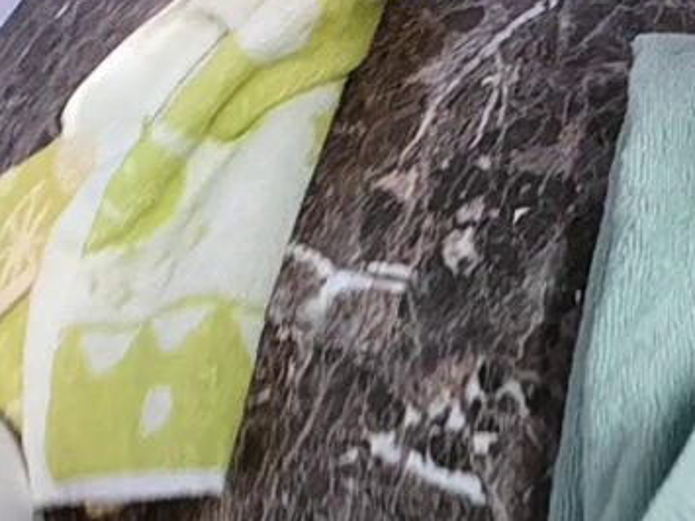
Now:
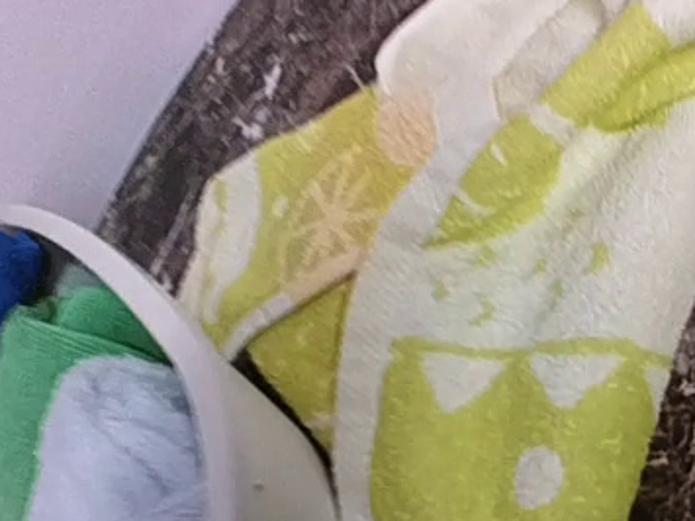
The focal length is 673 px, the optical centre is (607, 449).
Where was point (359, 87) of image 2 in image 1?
[54, 137]
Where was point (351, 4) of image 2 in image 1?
[55, 69]
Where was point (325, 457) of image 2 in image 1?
[18, 435]
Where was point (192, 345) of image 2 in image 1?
out of view
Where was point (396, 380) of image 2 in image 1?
[62, 359]
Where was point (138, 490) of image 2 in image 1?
out of view
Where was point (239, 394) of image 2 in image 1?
out of view
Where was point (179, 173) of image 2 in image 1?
out of view
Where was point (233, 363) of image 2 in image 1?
out of view
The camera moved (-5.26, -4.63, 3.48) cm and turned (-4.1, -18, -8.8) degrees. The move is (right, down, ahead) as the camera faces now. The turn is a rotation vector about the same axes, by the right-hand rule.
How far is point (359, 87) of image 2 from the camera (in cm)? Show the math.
Match in image 1: (54, 137)
Lens distortion: too large to triangulate
Estimated depth ≈ 23.2 cm
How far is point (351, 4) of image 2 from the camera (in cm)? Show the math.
Match in image 1: (55, 69)
Lens distortion: too large to triangulate
Estimated depth ≈ 24.7 cm
